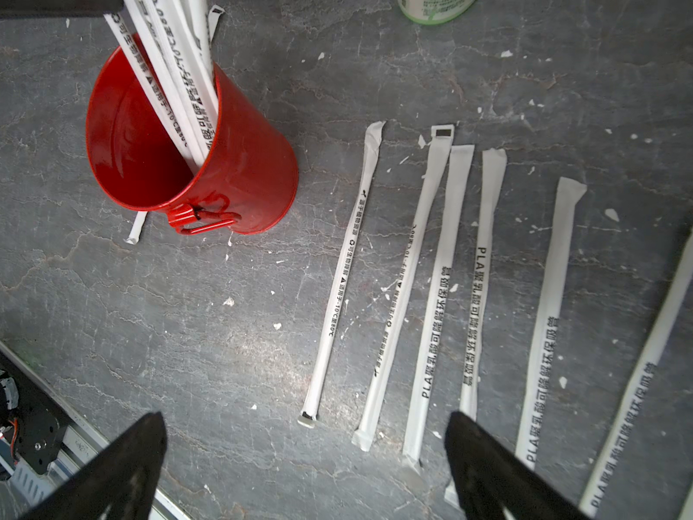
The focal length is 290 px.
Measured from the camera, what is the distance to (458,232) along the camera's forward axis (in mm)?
225

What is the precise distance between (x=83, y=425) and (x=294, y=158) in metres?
0.357

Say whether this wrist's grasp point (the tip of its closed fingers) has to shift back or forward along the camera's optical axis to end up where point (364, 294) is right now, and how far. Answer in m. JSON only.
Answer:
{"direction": "forward", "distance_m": 0.142}

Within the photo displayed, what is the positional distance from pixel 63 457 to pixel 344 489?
0.328m

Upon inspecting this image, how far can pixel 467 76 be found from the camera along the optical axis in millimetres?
227

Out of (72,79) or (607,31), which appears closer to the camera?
(607,31)

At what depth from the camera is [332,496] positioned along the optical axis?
237mm

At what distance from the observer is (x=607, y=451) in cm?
20.7

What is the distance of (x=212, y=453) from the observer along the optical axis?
10.17 inches

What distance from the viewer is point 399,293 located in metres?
0.230

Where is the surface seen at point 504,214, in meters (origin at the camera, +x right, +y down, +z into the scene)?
(0.109, -0.030, 0.221)

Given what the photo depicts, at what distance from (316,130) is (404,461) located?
256mm

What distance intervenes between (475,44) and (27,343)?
0.549 m

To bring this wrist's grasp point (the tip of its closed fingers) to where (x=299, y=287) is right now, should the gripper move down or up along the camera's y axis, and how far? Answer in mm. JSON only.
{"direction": "up", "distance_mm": 29}

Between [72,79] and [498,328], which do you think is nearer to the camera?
[498,328]

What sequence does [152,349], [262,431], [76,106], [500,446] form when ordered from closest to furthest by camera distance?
1. [500,446]
2. [262,431]
3. [152,349]
4. [76,106]

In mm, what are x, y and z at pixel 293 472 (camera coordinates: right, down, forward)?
(-46, 169, 244)

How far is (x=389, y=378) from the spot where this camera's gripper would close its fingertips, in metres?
0.148

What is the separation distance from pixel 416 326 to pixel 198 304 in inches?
7.77

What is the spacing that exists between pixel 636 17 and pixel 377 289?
9.08 inches

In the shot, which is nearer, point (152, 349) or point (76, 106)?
point (152, 349)

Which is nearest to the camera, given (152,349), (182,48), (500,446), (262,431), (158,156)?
(500,446)

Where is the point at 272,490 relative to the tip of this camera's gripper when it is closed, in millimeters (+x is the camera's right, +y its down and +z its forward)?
(-54, 137, 152)

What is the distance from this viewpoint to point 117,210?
286mm

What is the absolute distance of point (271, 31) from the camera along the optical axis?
0.845 feet

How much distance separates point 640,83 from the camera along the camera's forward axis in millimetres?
210

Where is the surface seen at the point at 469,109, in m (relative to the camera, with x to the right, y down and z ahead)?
(0.088, -0.103, 0.227)
